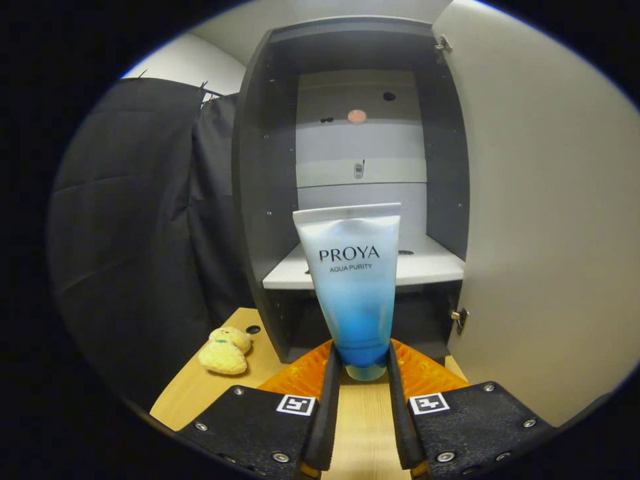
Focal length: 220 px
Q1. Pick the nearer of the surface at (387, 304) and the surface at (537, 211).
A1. The surface at (387, 304).

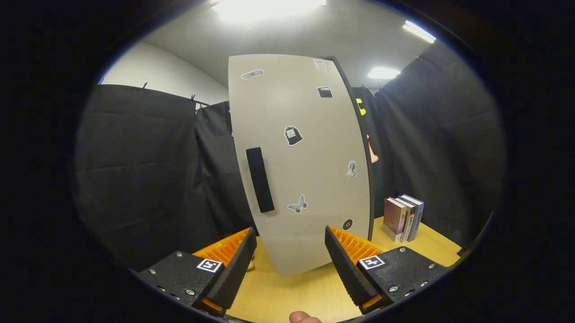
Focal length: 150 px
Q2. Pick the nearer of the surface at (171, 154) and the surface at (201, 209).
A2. The surface at (171, 154).

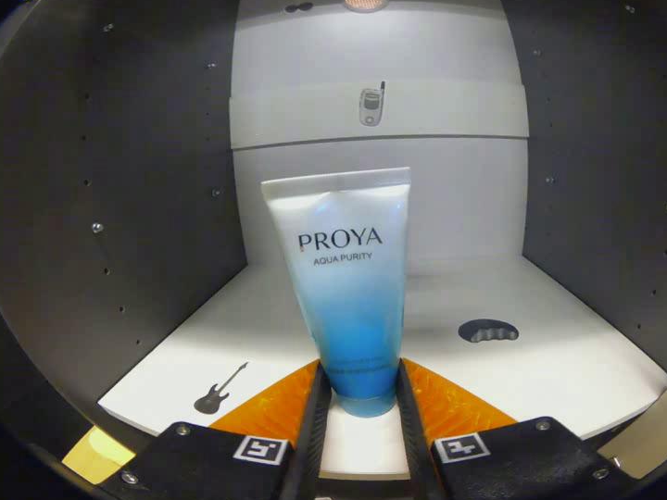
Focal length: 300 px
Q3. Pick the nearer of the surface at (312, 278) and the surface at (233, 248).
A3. The surface at (312, 278).

